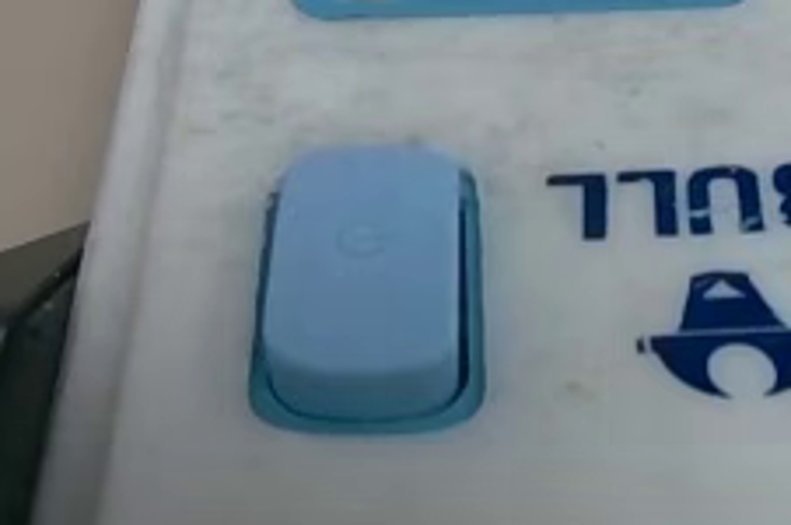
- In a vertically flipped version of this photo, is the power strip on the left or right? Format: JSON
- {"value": "right"}
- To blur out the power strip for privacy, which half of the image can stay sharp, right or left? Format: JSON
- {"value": "left"}
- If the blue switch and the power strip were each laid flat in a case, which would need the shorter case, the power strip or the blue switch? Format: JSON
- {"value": "the blue switch"}
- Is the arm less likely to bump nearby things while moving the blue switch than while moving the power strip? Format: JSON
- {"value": "yes"}
